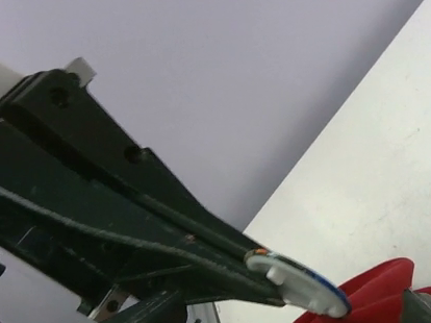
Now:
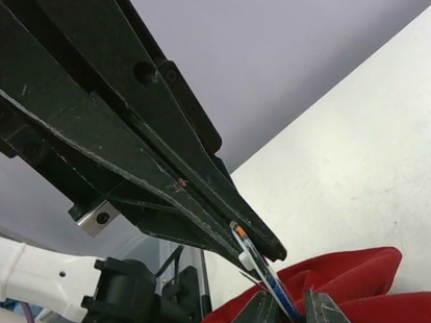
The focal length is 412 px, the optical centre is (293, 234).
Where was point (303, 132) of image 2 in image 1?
[293, 188]
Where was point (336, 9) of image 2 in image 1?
[300, 74]
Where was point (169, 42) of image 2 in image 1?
[155, 133]
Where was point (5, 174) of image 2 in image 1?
[22, 285]
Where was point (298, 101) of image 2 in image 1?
[284, 162]
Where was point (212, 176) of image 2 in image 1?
moved
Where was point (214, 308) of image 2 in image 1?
out of view
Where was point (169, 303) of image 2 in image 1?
out of view
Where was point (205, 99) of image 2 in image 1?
[197, 178]
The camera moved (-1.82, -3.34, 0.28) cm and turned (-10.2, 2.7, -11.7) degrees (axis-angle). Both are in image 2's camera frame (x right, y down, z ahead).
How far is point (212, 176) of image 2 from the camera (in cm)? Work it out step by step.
Same point in image 1: it moved, so can't triangulate
Depth by eye ≈ 14.6 cm
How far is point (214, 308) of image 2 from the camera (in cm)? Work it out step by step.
Same point in image 1: out of view, so can't triangulate
Depth by eye ≈ 55.8 cm
